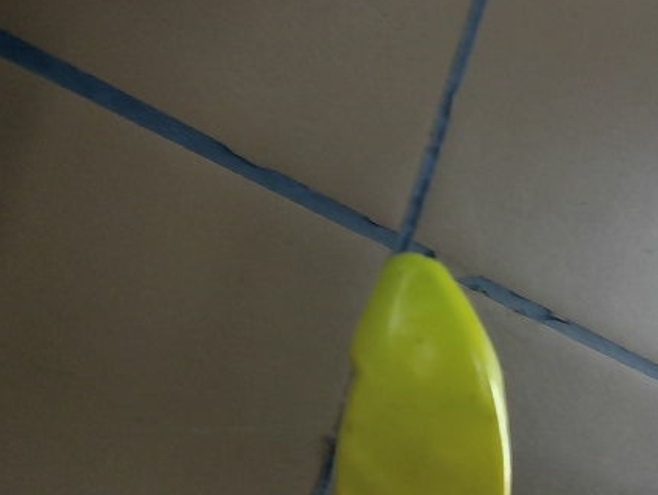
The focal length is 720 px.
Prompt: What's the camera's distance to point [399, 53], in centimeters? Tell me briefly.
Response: Point [399, 53] is at a depth of 38.6 cm.

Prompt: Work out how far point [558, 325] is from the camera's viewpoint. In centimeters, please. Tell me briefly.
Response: The range from the camera to point [558, 325] is 45.8 cm.

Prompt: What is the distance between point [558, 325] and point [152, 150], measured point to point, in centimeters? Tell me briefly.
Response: Between point [558, 325] and point [152, 150], the distance is 28.0 cm.

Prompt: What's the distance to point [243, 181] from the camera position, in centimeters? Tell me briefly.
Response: In this image, the depth of point [243, 181] is roughly 34.6 cm.

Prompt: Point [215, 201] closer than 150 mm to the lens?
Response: No

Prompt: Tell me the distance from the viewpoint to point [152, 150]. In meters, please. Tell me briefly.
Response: The estimated depth of point [152, 150] from the camera is 0.324 m.

